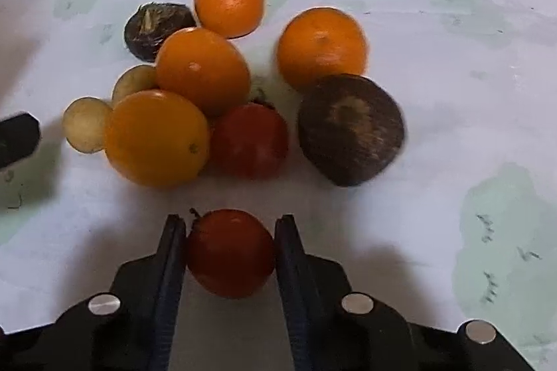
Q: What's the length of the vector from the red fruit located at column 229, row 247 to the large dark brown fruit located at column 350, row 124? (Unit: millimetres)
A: About 60 millimetres.
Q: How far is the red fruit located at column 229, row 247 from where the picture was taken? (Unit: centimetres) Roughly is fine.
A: About 11 centimetres.
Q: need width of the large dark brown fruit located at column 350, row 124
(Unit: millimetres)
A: About 40 millimetres.
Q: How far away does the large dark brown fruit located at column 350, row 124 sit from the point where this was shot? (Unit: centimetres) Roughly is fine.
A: About 14 centimetres.
